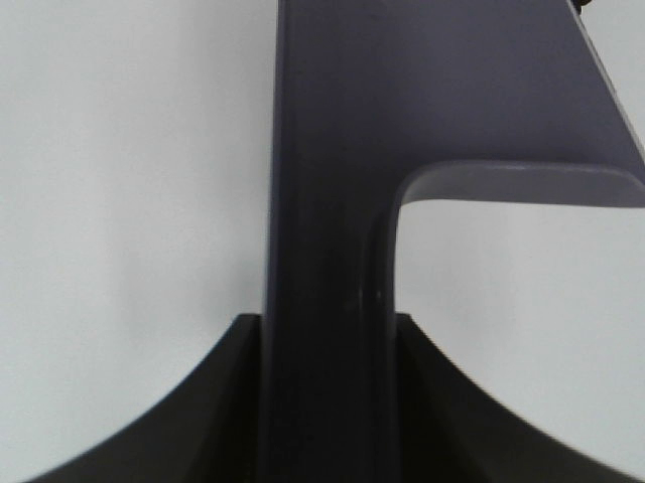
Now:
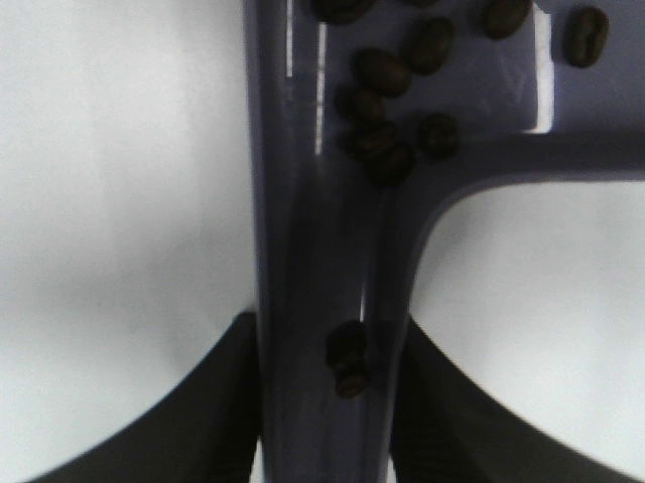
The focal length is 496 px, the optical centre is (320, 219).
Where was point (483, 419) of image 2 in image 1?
on the gripper
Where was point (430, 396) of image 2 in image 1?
on the gripper
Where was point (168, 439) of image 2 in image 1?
on the gripper
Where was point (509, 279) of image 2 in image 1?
hidden
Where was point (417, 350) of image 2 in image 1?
on the gripper
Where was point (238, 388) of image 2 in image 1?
on the gripper
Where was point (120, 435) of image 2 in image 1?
on the gripper
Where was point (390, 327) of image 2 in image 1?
on the gripper
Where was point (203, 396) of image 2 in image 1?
on the gripper
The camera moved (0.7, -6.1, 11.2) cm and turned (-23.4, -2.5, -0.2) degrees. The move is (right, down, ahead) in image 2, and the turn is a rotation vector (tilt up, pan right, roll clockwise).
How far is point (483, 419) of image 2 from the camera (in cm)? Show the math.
In image 1: it moves with the camera, so can't triangulate
Estimated depth ≈ 7.5 cm
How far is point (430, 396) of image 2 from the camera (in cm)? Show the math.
In image 1: it moves with the camera, so can't triangulate
Estimated depth ≈ 8.2 cm
